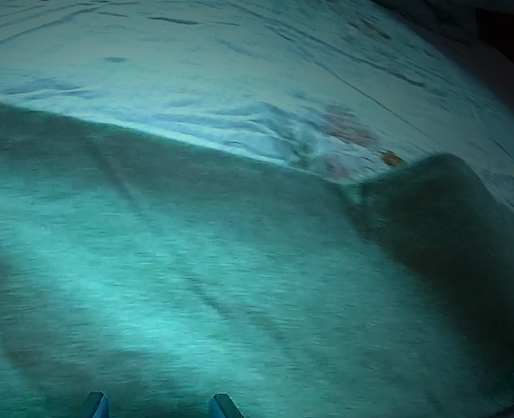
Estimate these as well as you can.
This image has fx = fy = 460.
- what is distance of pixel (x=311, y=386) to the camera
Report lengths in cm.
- Approximately 18.3cm
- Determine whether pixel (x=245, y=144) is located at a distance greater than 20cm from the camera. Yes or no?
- Yes
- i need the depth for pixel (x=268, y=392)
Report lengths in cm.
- Approximately 17.2cm
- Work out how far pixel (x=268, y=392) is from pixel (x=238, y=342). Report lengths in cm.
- Approximately 2.8cm
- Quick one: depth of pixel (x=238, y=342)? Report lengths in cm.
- Approximately 19.2cm
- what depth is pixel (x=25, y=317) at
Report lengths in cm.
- Approximately 15.9cm
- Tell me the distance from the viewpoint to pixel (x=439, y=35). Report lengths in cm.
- Approximately 100.1cm
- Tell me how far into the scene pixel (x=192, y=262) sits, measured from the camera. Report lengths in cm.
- Approximately 21.4cm
